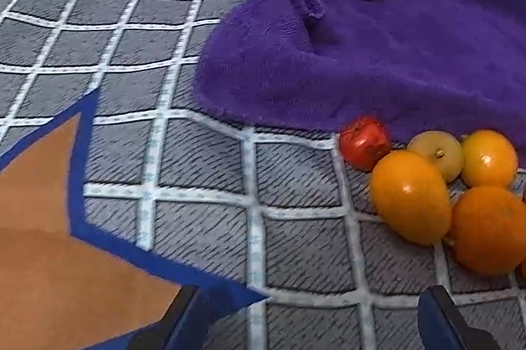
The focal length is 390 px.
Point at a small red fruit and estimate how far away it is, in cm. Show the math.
Position in the image: (365, 141)
Opposite edges: (346, 161), (381, 124)
Size in pixels = √((381 - 346)² + (161 - 124)²) = 51 px
Physical size ≈ 2.3 cm
Depth = focal length · physical size / size in pixels = 390 · 2.3 / 51 = 17.6 cm
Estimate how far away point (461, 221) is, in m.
0.159
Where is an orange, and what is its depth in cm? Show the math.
Position in the image: (411, 201)
Opposite edges: (377, 162), (447, 232)
Size in pixels = √((447 - 377)² + (232 - 162)²) = 99 px
Physical size ≈ 4.1 cm
Depth = focal length · physical size / size in pixels = 390 · 4.1 / 99 = 16.2 cm
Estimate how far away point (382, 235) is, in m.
0.163
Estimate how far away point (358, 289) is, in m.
0.146
